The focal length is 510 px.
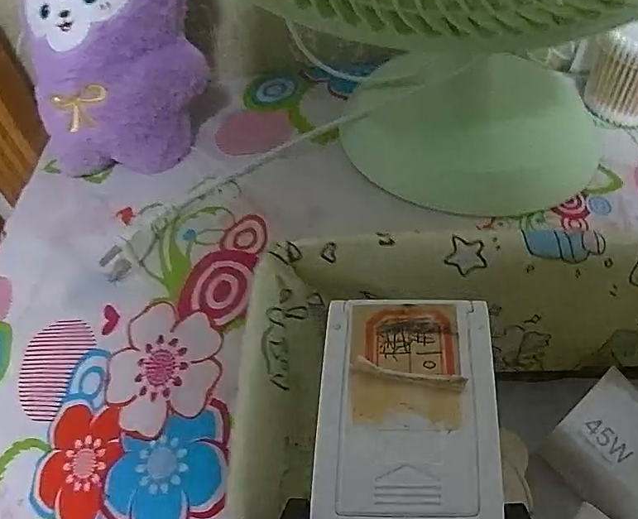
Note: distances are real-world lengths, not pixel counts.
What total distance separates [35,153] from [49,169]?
4.2cm

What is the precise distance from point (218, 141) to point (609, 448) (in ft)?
1.031

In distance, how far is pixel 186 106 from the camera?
341mm

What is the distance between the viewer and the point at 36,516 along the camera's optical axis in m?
0.216

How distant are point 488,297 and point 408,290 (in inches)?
1.08

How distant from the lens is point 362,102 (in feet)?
1.110

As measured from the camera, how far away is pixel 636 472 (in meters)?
0.153

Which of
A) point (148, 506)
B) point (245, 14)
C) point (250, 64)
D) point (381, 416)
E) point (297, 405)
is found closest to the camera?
point (381, 416)

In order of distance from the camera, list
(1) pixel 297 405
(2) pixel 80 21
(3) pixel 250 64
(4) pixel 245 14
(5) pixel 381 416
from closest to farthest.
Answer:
(5) pixel 381 416 < (1) pixel 297 405 < (2) pixel 80 21 < (4) pixel 245 14 < (3) pixel 250 64

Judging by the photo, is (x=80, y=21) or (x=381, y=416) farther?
(x=80, y=21)

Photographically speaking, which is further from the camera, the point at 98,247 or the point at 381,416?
the point at 98,247

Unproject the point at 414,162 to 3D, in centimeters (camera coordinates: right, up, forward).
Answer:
(5.5, 5.9, 30.0)

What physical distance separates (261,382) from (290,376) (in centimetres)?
1.7

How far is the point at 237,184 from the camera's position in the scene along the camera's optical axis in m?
0.330

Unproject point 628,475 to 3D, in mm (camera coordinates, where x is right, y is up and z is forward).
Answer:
(117, -77, 153)

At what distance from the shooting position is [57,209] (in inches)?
13.97

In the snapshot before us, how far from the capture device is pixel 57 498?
220mm

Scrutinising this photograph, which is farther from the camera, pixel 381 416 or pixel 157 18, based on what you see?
pixel 157 18

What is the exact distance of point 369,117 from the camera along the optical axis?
1.069ft

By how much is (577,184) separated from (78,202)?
1.132 ft

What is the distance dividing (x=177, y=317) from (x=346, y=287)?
0.457 ft

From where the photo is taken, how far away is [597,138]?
0.314 m

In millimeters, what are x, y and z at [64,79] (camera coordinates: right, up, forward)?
(-168, 126, 293)
